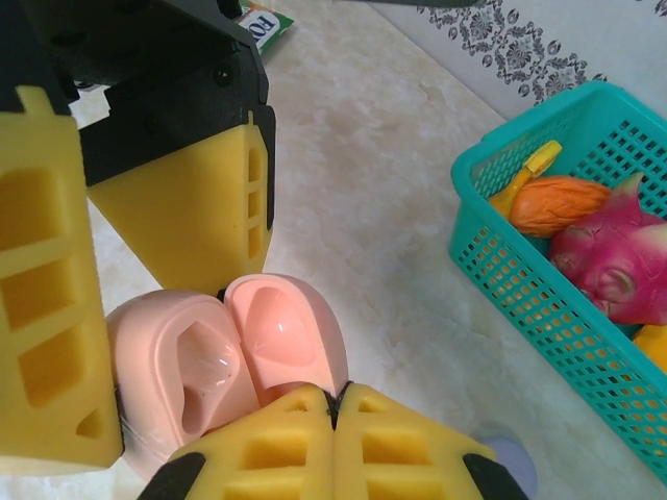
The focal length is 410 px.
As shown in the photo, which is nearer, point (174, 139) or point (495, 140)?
point (174, 139)

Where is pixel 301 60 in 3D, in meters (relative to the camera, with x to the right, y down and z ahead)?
(-0.039, -0.237, 0.499)

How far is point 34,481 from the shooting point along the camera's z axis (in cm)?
24.3

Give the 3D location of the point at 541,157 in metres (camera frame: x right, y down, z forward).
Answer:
(0.186, -0.087, 0.365)

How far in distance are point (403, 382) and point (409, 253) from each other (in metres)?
0.121

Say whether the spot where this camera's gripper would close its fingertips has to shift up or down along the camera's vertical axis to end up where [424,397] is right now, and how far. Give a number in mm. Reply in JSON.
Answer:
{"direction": "down", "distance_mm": 76}

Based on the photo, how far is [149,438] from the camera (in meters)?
0.079

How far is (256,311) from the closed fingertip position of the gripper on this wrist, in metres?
0.029

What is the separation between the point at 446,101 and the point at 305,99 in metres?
0.182

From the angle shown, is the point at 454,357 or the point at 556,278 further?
the point at 454,357

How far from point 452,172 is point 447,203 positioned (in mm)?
129

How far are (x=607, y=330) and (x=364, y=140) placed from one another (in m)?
0.296

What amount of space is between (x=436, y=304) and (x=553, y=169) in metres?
0.238

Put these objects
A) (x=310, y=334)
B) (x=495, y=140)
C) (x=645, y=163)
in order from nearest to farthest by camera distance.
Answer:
(x=310, y=334) → (x=495, y=140) → (x=645, y=163)

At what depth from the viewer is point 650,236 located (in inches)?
12.07

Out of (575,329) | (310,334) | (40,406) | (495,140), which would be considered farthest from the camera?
(495,140)

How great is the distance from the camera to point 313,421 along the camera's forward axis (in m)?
0.072

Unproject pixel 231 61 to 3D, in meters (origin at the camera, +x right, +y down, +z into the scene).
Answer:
(-0.027, -0.051, 0.108)

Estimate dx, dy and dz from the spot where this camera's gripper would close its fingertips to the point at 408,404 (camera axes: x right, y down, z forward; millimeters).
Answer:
(56, 80, 220)

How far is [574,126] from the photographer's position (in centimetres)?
42.2

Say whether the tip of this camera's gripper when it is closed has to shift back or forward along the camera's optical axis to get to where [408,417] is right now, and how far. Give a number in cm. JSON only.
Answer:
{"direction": "back", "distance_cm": 1.9}

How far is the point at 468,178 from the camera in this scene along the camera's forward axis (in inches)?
11.82

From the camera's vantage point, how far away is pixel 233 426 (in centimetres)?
7.2

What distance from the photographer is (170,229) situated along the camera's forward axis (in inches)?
4.82

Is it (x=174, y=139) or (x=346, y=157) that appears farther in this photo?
(x=346, y=157)

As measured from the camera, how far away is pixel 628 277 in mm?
303
